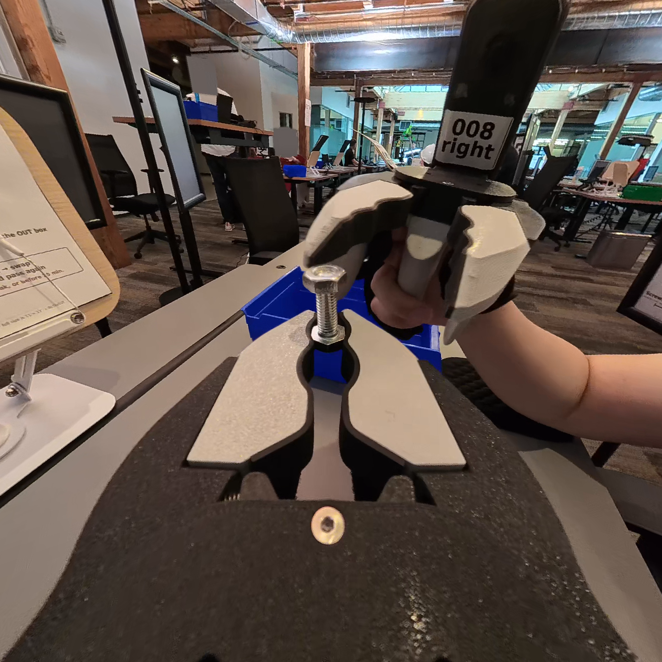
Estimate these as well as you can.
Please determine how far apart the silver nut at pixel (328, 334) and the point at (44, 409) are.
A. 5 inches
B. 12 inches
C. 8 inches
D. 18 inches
D

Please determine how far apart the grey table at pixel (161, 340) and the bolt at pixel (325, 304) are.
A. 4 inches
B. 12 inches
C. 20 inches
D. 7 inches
C

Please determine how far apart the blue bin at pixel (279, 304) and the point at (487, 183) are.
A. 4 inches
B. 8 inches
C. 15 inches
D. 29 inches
C

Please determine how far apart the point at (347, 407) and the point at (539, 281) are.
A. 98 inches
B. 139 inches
B

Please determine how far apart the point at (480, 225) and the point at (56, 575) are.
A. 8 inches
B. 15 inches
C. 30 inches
B

